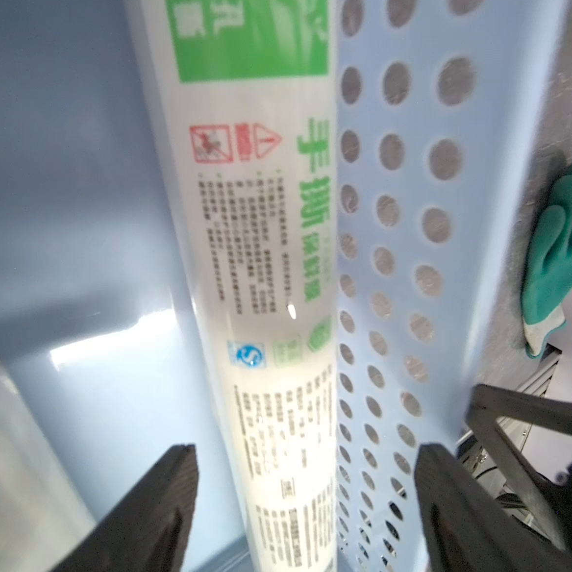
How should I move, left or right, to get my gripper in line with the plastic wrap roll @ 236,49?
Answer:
Left.
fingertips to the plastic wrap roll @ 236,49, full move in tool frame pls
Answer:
Left 1.2 cm, then up 9.5 cm, then forward 1.1 cm.
